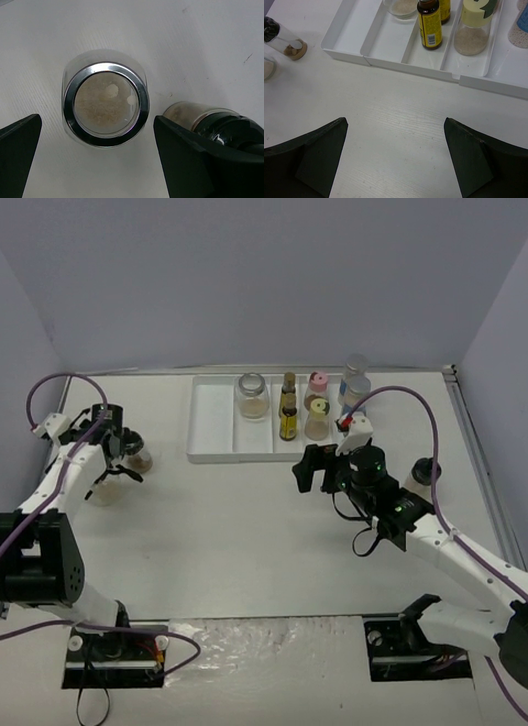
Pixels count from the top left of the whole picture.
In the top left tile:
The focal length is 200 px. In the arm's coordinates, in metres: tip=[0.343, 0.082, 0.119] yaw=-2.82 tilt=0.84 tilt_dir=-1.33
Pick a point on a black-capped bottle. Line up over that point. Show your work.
Black-capped bottle: pixel (214, 121)
Going straight down, the gripper lands at: (93, 107)
Offset right in the picture: about 0.096 m
Offset up in the picture: about -0.003 m
Picture right, in the arm's axes = (cos(yaw), sin(yaw)) = (cos(-2.82), sin(-2.82)) = (-0.949, -0.316)
Picture up, in the arm's axes = (-sin(yaw), cos(yaw)) = (0.316, -0.949)
Move = offset right * picture right + offset up * picture up = 0.096 * (-0.949, -0.316) + (-0.003) * (0.316, -0.949) = (-0.092, -0.027) m
Goal = tip + move = (0.343, 0.082) + (-0.092, -0.027) = (0.251, 0.055) m
Distance to move = sqrt((-0.092)^2 + (-0.027)^2) = 0.096 m
Lined up before moving (within 0.02 m)? 0.096 >= 0.02, so no
